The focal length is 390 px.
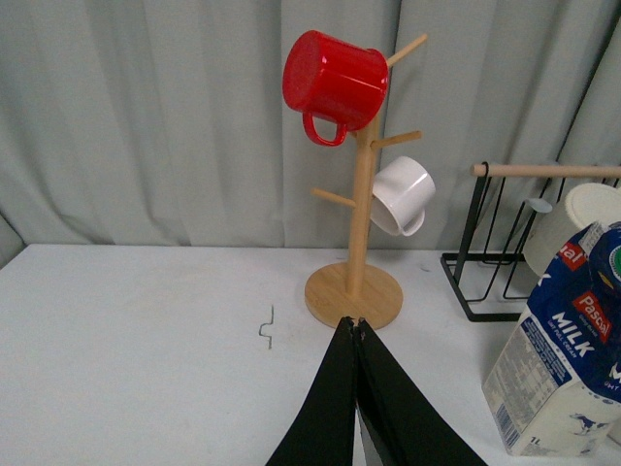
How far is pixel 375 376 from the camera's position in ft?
0.25

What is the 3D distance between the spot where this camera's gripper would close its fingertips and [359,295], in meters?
0.40

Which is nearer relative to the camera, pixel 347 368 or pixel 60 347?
pixel 347 368

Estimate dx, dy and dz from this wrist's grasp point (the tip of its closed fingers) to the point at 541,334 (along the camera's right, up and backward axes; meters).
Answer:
(0.181, -0.057, -0.214)

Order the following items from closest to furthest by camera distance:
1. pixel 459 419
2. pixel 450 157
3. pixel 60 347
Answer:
pixel 459 419 → pixel 60 347 → pixel 450 157

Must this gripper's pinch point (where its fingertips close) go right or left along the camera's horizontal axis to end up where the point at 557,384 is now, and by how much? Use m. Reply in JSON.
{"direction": "right", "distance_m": 0.176}

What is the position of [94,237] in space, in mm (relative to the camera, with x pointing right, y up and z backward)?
(-335, 3, -597)

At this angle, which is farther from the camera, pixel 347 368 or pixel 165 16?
pixel 165 16

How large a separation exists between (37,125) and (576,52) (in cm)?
63.4

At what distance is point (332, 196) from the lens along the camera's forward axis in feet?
1.32

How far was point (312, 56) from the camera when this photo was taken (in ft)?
1.01

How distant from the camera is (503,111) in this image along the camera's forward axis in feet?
1.54

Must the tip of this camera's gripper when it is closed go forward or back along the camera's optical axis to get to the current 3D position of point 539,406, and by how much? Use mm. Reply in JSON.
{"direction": "forward", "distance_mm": 201}

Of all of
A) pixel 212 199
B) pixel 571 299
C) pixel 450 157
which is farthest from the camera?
pixel 212 199

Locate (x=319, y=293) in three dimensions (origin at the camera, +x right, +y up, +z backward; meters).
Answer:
(0.012, -0.069, -0.496)

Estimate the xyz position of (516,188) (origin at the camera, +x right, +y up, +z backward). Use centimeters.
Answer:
(26.9, 6.6, -50.3)

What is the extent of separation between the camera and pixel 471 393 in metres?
0.39

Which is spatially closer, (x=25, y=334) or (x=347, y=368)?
(x=347, y=368)

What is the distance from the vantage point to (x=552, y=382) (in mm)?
291

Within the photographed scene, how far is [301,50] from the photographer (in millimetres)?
324

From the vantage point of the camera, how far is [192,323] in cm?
46.9

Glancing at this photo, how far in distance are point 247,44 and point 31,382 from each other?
421 millimetres

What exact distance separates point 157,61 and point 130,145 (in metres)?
0.12

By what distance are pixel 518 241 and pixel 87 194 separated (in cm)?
62.1

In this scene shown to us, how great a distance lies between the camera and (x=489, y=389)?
1.259ft

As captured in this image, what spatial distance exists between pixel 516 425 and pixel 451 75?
356 mm

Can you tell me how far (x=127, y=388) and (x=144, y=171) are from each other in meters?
0.27
